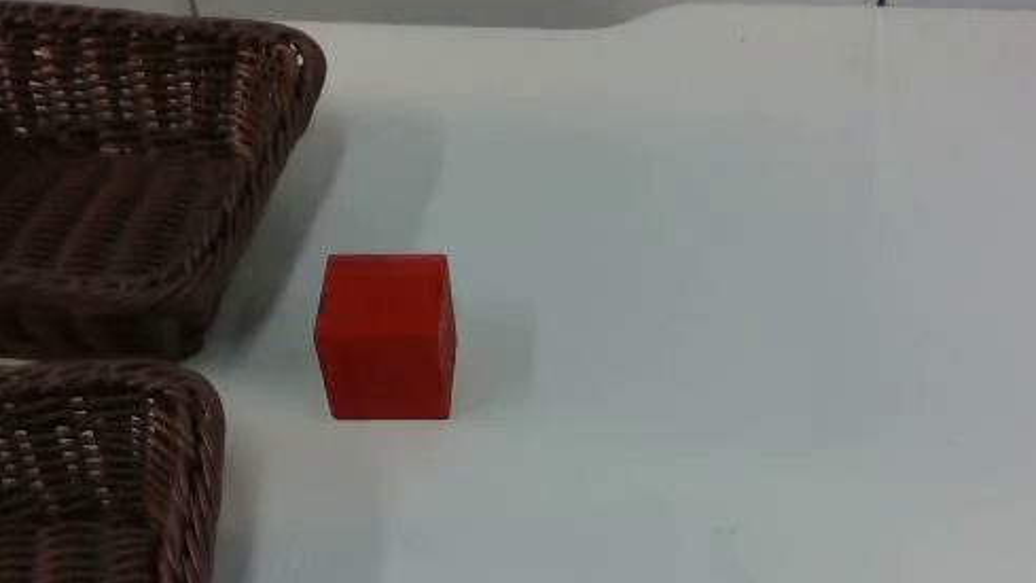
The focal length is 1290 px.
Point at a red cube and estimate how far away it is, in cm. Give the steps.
Location: (386, 310)
Endpoints: (386, 255), (386, 418)
Size in the image = 418 - 255 = 163 px
Actual size ≈ 6.6 cm
Distance = focal length · actual size / size in the image = 1290 · 6.6 / 163 = 52.2 cm
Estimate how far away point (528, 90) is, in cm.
67.8
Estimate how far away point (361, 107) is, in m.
0.677
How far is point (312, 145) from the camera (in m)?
0.658
